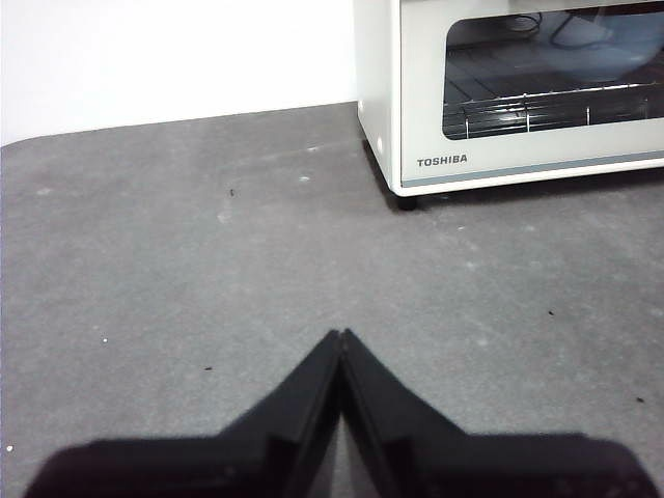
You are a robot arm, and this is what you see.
How far is the oven @ [509, 94] from the end of the gripper fingers? Answer: That's about 31.2 cm.
